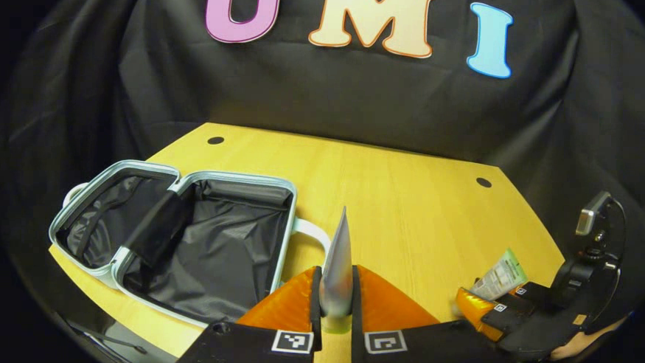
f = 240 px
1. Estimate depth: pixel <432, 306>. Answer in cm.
The depth is 28 cm.
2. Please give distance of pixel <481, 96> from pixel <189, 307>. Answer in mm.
approx 885 mm
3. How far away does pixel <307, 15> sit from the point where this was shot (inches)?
The depth is 19 in.
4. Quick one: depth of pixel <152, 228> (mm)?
The camera is 294 mm from pixel <152, 228>.
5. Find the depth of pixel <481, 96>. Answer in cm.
Roughly 55 cm.
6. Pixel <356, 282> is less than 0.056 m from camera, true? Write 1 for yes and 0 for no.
0
